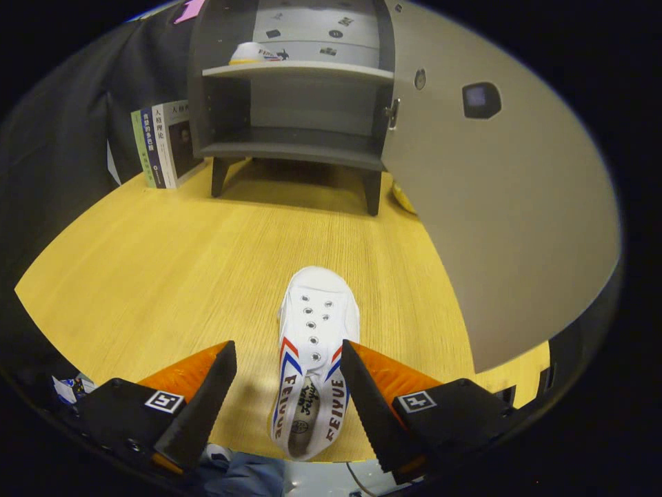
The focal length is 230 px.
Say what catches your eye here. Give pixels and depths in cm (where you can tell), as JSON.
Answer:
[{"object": "white canvas shoe", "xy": [315, 344], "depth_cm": 18.9}, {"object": "wooden tabletop", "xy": [156, 277], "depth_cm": 24.1}, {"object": "grey shoe cabinet", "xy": [296, 103]}]

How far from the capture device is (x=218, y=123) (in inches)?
14.18

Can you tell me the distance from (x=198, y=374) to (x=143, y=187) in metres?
0.60

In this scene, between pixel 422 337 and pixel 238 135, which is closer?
pixel 422 337

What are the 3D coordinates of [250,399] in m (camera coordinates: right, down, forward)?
(-0.070, 0.167, 0.161)

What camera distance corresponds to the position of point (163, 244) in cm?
28.9

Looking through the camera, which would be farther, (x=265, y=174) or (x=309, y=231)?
(x=265, y=174)

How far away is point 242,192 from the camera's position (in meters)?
0.43

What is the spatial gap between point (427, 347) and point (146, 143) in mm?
663

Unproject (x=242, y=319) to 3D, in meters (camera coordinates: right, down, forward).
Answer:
(-0.097, 0.091, 0.226)

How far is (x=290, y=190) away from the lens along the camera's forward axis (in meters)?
0.46

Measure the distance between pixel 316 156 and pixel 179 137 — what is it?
1.085ft

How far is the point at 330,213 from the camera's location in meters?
0.41

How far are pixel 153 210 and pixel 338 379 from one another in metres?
0.47

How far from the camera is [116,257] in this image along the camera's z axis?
0.808ft

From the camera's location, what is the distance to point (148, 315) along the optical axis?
0.646ft

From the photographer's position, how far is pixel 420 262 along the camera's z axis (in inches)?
13.70

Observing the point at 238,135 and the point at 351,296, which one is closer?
the point at 351,296
